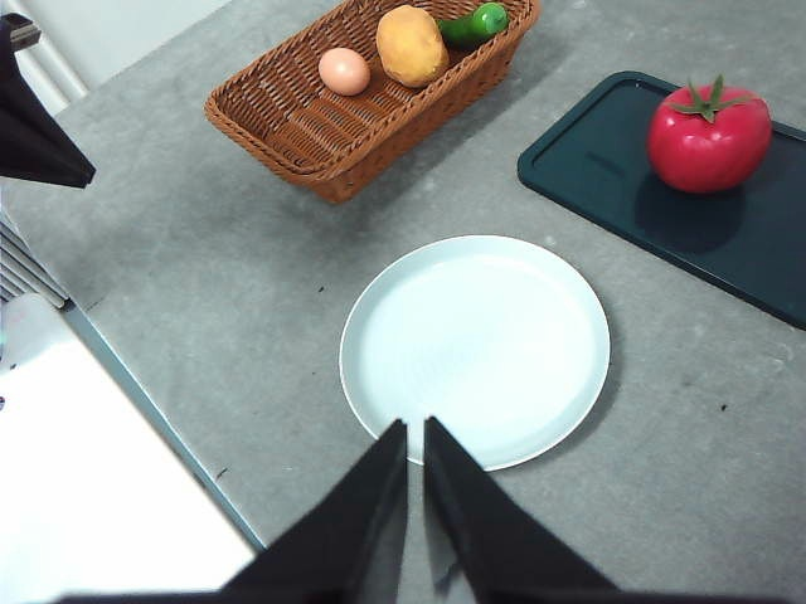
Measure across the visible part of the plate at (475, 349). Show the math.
True size ~ 18.6 cm
Opposite edges: (342, 334), (608, 367)
Size in the image = sqrt((608 - 342)**2 + (367 - 334)**2) = 268 px
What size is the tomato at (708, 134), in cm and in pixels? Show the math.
True size ~ 7.6 cm
Opposite edges: (696, 88), (724, 190)
Size in the image = sqrt((724 - 696)**2 + (190 - 88)**2) = 106 px
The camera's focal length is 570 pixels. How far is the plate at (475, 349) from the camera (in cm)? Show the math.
Distance = focal length * true size / size in the image = 570 * 18.6 / 268 = 39.6 cm
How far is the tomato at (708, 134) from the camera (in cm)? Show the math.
Distance = focal length * true size / size in the image = 570 * 7.6 / 106 = 40.9 cm
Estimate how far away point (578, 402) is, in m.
0.362
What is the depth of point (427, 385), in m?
0.395
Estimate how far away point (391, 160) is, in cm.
52.8
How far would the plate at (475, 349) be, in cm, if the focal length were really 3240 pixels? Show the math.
Distance = focal length * true size / size in the image = 3240 * 18.6 / 268 = 224.9 cm
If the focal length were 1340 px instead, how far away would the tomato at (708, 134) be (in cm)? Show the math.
Distance = focal length * true size / size in the image = 1340 * 7.6 / 106 = 96.1 cm
